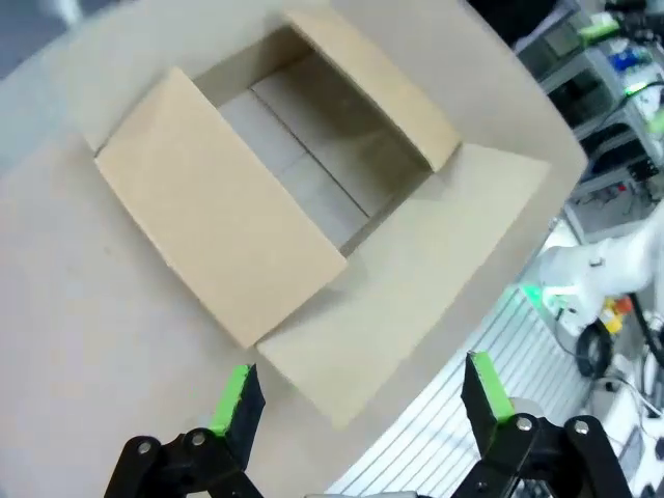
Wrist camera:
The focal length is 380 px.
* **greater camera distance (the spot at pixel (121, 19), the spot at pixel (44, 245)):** The spot at pixel (44, 245)
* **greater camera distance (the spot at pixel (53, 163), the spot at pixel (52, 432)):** The spot at pixel (53, 163)
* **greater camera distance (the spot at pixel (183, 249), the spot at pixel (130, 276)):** The spot at pixel (130, 276)
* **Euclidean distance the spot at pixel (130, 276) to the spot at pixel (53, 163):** 7.0 in
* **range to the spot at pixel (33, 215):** 14.0 in
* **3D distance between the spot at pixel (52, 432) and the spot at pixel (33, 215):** 10.2 in
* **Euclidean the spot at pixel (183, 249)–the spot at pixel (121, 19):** 9.3 in
